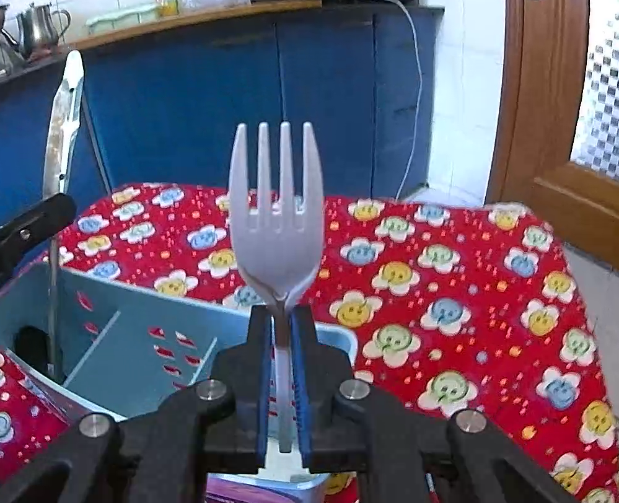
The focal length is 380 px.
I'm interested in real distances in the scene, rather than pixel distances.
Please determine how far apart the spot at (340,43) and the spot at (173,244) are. around 82.1 cm
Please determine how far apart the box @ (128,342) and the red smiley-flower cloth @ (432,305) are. around 22.7 cm
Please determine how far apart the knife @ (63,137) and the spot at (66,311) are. around 10.9 cm
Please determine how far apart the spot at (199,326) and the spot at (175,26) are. around 65.2 cm
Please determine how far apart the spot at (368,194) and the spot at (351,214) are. around 96.3 cm
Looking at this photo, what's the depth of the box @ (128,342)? around 19.0 cm
